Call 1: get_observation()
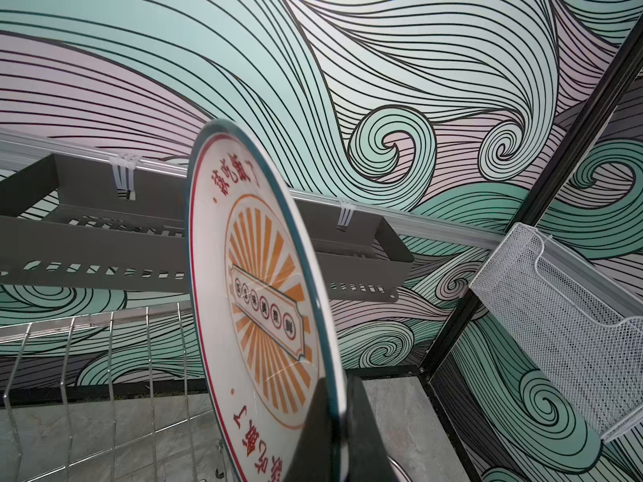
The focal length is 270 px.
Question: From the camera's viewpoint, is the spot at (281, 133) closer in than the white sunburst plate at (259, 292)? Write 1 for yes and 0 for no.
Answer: 0

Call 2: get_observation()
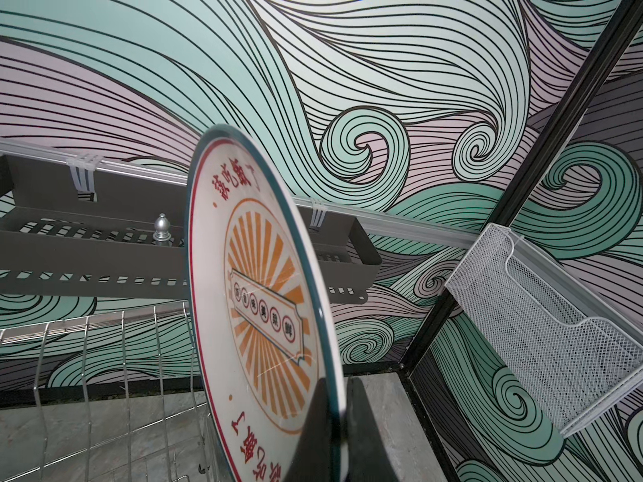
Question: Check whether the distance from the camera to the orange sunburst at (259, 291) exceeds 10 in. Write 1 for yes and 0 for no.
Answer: 0

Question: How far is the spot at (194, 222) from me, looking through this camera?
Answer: Around 7.3 in.

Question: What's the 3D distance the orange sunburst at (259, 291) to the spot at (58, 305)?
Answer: Around 18.1 in.

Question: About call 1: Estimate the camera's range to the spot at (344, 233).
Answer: Around 16.6 in.

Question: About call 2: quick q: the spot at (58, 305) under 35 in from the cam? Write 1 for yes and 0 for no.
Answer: 1

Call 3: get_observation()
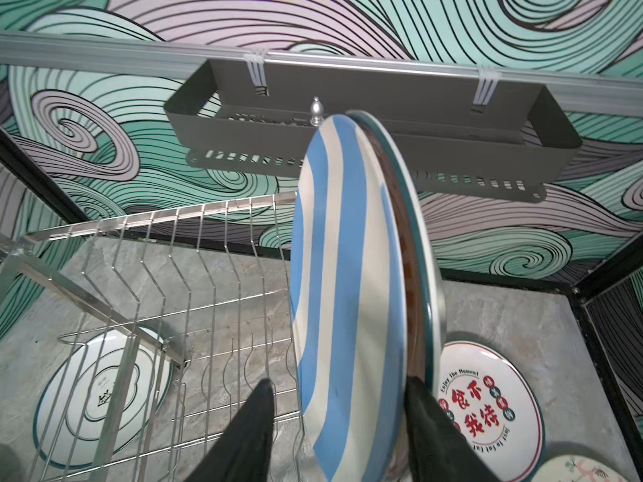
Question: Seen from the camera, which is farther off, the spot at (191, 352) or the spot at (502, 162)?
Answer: The spot at (191, 352).

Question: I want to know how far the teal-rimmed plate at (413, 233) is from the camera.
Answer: Around 3.6 in.

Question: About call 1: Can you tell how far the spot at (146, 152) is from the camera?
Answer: Around 13.7 in.

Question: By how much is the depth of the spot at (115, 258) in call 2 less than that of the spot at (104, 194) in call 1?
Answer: 3.1 in.

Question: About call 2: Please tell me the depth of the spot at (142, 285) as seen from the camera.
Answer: Around 10.5 in.

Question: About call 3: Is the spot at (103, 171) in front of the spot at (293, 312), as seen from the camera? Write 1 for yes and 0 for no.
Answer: 0

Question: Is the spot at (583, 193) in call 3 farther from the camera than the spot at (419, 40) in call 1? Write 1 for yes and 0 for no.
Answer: 1

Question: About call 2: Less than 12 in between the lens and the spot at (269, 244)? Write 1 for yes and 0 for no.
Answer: 1

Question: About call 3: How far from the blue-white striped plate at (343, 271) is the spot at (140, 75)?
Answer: Around 16.5 in.

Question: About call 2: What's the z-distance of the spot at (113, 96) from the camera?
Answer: Around 12.4 in.

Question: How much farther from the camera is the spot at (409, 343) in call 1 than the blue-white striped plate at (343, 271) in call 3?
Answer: 21.1 in.

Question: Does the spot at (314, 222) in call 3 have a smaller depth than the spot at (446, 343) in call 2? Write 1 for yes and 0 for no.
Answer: 1

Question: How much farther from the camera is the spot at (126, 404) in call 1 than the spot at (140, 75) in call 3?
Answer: 3.7 in.

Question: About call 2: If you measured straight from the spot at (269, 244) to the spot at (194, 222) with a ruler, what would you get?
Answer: Around 3.1 in.

